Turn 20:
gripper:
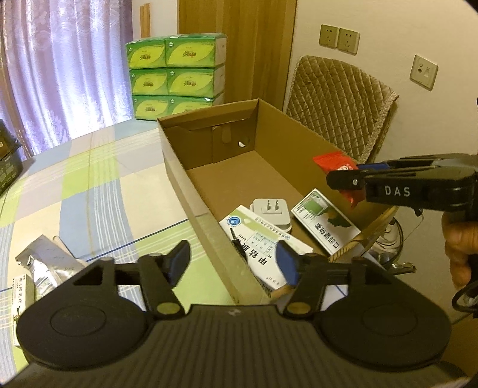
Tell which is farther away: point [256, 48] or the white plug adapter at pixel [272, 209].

Point [256, 48].

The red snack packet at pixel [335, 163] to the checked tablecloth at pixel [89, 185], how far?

~46.1 cm.

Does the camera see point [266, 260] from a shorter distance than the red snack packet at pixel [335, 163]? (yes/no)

No.

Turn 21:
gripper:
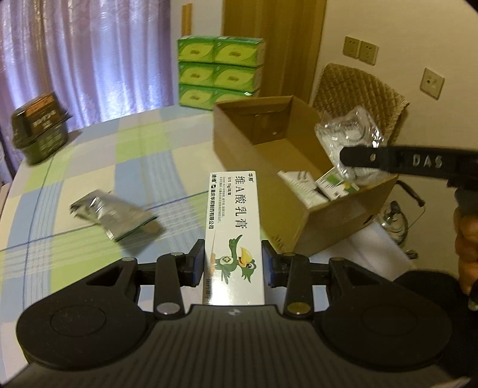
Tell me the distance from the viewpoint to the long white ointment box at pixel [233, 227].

~15.1 cm.

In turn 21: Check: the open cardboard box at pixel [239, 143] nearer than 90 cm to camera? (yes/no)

Yes.

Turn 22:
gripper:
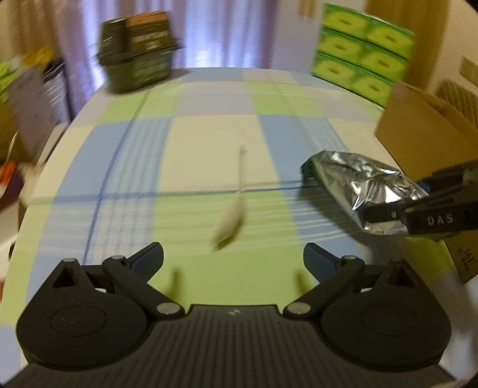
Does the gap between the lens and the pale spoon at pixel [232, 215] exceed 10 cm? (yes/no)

Yes.

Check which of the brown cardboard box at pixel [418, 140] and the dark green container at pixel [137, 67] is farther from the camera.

The dark green container.

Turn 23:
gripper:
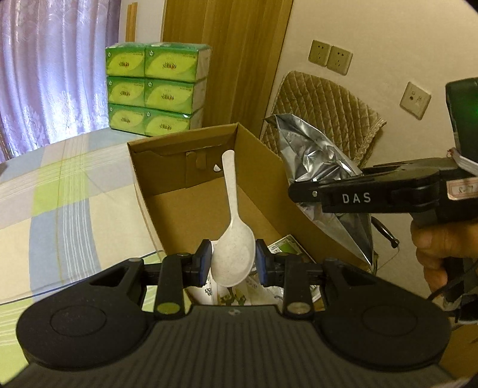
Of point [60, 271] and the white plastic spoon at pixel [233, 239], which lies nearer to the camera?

The white plastic spoon at pixel [233, 239].

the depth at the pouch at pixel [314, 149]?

~18.9 cm.

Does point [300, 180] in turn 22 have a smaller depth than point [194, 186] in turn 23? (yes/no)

Yes.

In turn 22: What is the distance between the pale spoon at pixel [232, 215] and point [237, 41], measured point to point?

~135.4 cm.

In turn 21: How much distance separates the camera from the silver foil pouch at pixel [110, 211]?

~30.8 cm.

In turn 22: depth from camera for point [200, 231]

~21.7 cm.

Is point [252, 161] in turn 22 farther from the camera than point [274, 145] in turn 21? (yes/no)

No.

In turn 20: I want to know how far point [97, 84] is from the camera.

~111.0 cm.

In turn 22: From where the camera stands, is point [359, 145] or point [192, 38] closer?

Point [359, 145].

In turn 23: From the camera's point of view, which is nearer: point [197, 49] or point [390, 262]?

Point [197, 49].

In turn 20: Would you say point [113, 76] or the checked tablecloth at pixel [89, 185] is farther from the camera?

Point [113, 76].

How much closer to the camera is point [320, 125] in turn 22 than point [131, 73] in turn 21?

87.1 cm.

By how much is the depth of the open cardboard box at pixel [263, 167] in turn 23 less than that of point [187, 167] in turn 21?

10.2 cm.

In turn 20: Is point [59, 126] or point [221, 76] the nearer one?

Point [221, 76].

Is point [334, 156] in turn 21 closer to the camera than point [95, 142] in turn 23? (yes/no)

Yes.

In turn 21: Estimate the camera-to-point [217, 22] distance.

~64.3 cm.

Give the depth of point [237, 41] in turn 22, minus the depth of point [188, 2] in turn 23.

71.8 cm.

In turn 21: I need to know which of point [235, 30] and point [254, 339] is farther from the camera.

Point [235, 30].

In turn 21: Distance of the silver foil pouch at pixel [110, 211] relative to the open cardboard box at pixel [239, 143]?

~23.7 cm.

